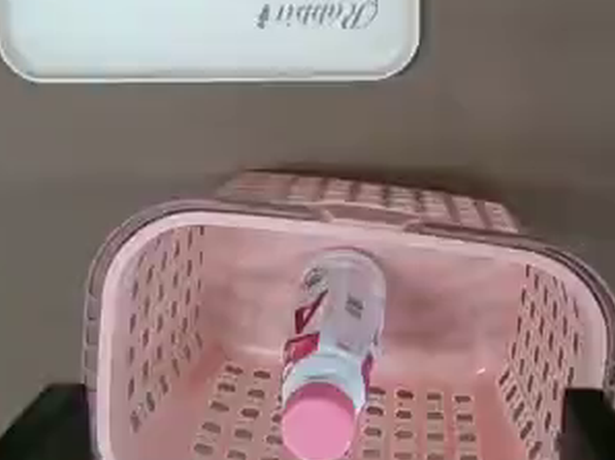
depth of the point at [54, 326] 668mm.
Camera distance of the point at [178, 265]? It's 565mm away.
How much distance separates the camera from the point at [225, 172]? 611mm from the camera.
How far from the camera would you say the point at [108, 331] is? It's roughly 469mm from the lens.
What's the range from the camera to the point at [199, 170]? Depth: 613mm.
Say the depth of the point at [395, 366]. I'd estimate 635mm.
